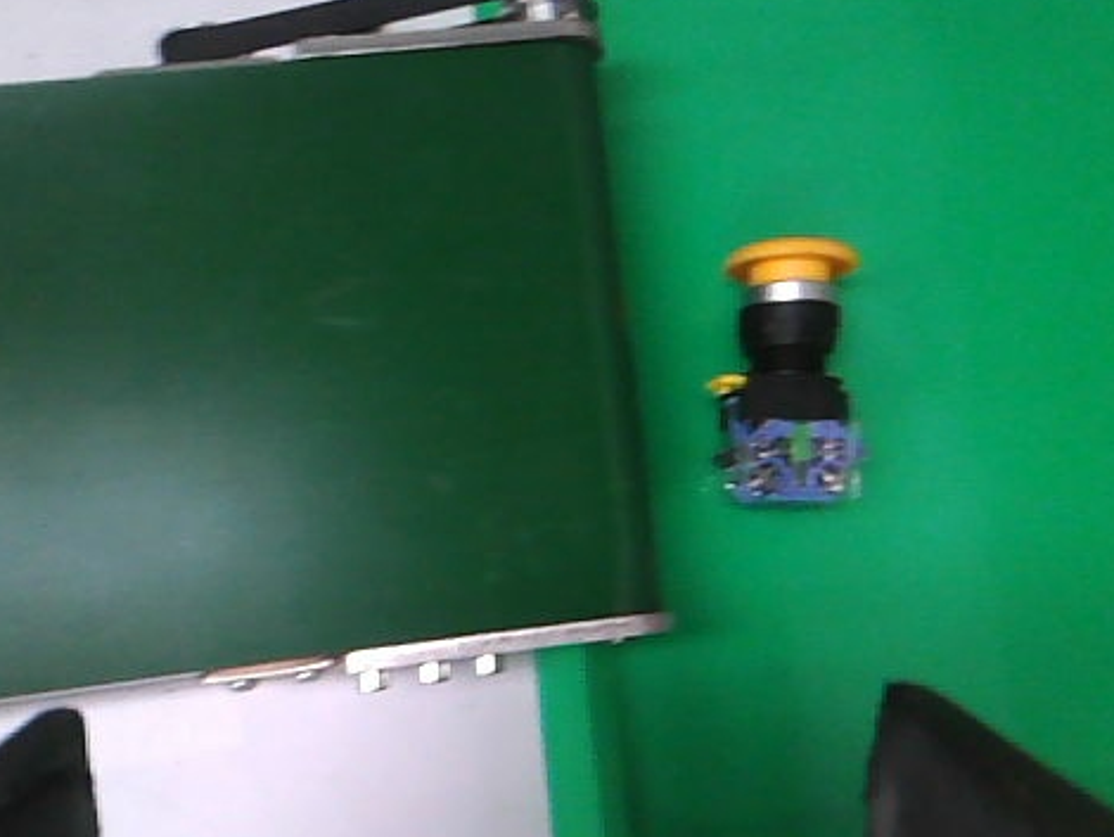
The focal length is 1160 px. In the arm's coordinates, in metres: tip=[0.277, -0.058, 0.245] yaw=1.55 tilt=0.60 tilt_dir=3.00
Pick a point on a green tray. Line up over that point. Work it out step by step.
Green tray: at (1001, 110)
Going straight down, the gripper lands at: (439, 763)
Gap right in the image ~ 0.190 m
Gap up in the image ~ 0.207 m
Image right, in the arm's axes = (cos(yaw), sin(yaw)) = (cos(1.55), sin(1.55)) = (0.021, 1.000)
Image up, in the arm's axes = (-sin(yaw), cos(yaw)) = (-1.000, 0.021)
Move = gap right * image right + gap up * image up = 0.190 * (0.021, 1.000) + 0.207 * (-1.000, 0.021) = (-0.203, 0.194) m
Goal = tip + move = (0.277, -0.058) + (-0.203, 0.194) = (0.074, 0.136) m
Length of the move = sqrt((-0.203)**2 + 0.194**2) = 0.281 m
Lined up already (within 0.02 m)? 0.281 >= 0.02, so no
